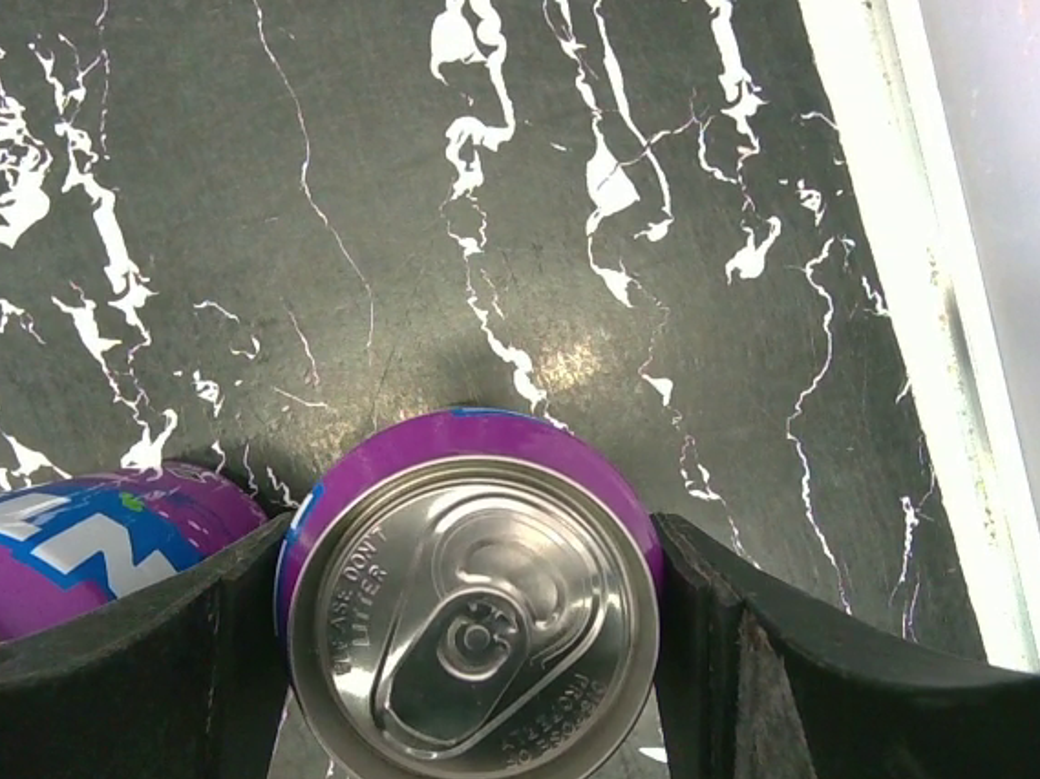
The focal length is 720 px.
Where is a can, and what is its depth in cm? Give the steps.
Pixel: (470, 565)
Edges: (277, 601), (656, 621)
Apparent size = √((656 - 277)² + (621 - 601)²) = 380 px
Physical size ≈ 5.9 cm
Distance from the camera = focal length · physical size / apparent size = 720 · 5.9 / 380 = 11.2 cm
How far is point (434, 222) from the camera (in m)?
0.212
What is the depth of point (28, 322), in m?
0.207
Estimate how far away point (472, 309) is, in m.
0.214
